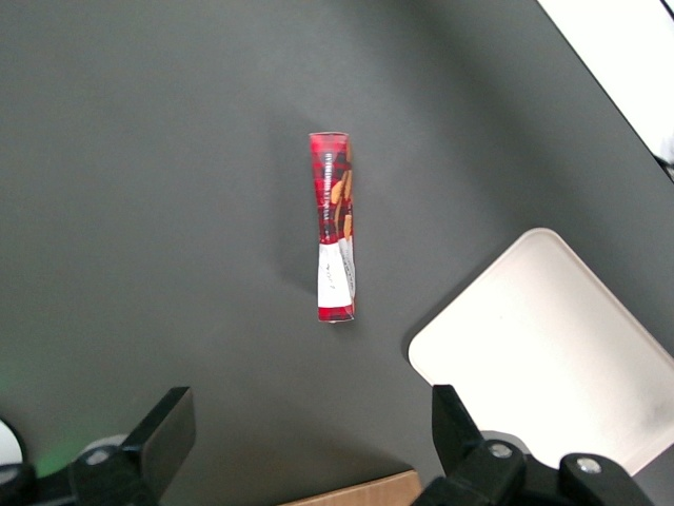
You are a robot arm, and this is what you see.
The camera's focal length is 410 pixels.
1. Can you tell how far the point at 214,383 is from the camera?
About 59.2 cm
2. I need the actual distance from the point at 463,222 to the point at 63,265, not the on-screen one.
About 56.0 cm
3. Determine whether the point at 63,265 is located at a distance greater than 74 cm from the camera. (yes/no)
No
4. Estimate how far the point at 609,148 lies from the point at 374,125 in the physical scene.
About 31.3 cm
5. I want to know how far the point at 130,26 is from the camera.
About 52.5 cm
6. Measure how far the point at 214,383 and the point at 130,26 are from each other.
About 49.3 cm
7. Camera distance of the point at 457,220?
About 55.4 cm
